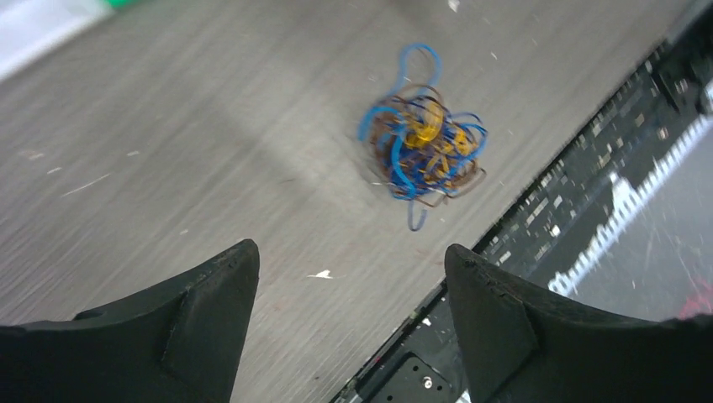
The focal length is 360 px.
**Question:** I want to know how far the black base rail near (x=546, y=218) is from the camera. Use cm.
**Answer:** Around 40.2 cm.

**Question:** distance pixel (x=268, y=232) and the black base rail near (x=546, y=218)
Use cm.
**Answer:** Somewhere around 30.0 cm.

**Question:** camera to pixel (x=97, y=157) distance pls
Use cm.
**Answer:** That's 27.9 cm.

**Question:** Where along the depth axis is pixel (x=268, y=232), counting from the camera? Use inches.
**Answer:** It's roughly 12.7 in from the lens.

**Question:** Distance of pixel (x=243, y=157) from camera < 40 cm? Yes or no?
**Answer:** yes

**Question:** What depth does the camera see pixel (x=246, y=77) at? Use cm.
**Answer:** Its depth is about 29.9 cm.

